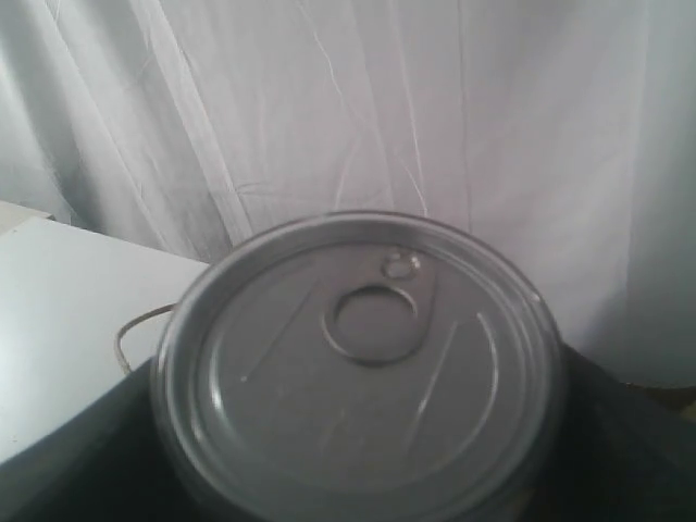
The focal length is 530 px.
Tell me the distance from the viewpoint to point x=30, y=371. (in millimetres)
635 millimetres.
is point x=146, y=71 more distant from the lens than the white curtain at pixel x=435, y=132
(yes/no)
Yes.
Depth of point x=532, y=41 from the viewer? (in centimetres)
45.4 centimetres.
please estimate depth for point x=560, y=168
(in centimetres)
50.4 centimetres.
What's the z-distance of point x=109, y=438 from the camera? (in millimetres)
93 millimetres.
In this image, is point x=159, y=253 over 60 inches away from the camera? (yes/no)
No.
